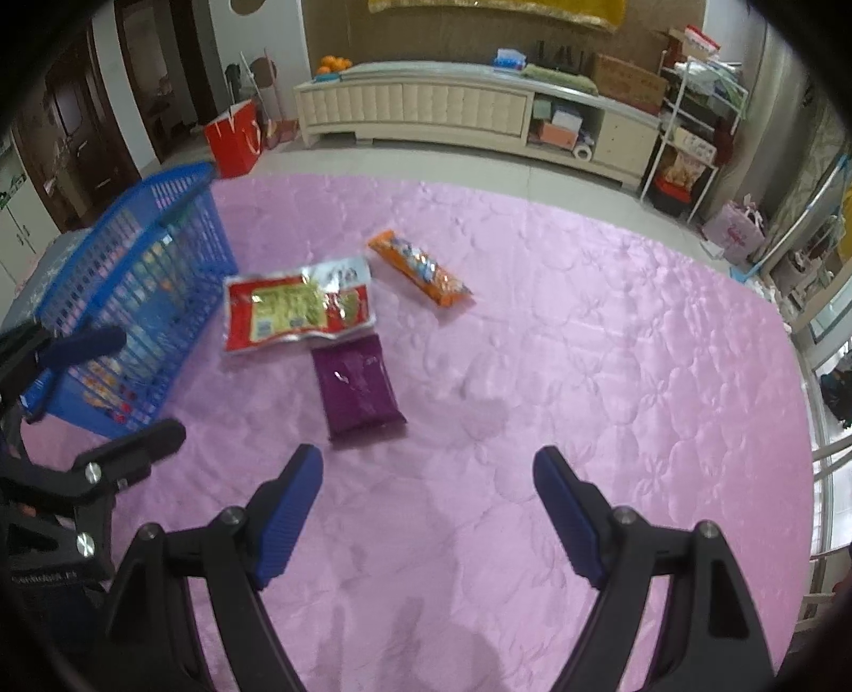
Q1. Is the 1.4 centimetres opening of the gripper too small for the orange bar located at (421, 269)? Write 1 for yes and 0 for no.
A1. 1

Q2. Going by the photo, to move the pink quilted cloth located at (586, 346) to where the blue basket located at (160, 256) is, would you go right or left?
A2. Left.

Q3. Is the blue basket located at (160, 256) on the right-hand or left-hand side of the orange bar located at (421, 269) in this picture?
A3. Left.

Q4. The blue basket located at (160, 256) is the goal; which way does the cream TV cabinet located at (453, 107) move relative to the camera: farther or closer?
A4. Closer.

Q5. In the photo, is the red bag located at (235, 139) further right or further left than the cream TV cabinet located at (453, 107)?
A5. Left.

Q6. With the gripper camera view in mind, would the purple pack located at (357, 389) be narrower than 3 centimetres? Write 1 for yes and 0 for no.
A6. 0

